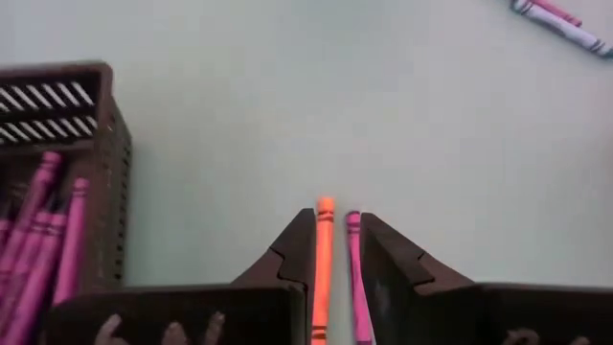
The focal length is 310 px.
From the camera's view, the hand is located, with respect to the pink crayon at (43, 177), on the right.
In image terms, the vertical direction the purple crayon at (73, 242) must move to reach the pink crayon at (43, 177) is up.
From the purple crayon at (73, 242), the jaws are off to the right as seen in the photo.
The side of the image the orange crayon at (327, 201) must move toward to reach the pink crayon at (43, 177) is the left.
